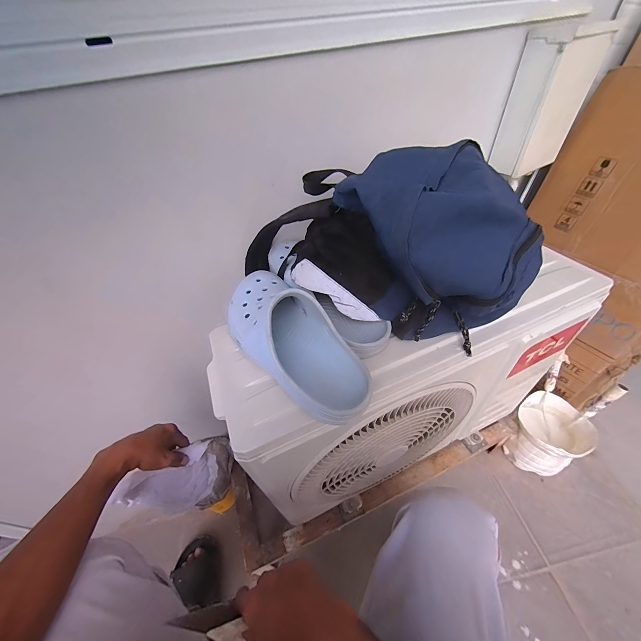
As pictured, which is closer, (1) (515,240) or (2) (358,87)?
(1) (515,240)

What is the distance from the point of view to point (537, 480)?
76.0 centimetres

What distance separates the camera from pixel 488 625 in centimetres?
28.8

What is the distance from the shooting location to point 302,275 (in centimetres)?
39.3

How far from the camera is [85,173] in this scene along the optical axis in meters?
0.42

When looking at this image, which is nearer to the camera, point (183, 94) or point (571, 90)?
point (183, 94)

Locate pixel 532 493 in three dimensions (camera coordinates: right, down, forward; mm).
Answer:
(567, 461, 749)

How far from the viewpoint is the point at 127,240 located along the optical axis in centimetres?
57.6

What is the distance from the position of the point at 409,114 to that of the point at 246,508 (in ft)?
2.91

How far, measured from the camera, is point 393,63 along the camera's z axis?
0.44m

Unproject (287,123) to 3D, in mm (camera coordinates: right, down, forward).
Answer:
(-52, -313, 447)

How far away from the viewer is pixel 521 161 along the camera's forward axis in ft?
2.10

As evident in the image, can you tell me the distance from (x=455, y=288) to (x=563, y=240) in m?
0.64

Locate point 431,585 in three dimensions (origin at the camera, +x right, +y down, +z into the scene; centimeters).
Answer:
(12.1, 28.9, 30.6)

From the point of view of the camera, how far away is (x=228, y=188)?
0.52 meters

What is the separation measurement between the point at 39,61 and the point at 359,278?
15.53 inches

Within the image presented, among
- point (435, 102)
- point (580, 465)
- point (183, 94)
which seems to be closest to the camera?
point (183, 94)

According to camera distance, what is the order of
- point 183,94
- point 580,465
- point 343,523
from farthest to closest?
1. point 580,465
2. point 343,523
3. point 183,94

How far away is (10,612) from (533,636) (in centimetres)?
86.8

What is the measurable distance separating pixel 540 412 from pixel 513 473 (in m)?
0.18

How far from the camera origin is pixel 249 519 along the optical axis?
63.7cm

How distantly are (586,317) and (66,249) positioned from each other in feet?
3.14

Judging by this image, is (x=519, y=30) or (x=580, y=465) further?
(x=580, y=465)
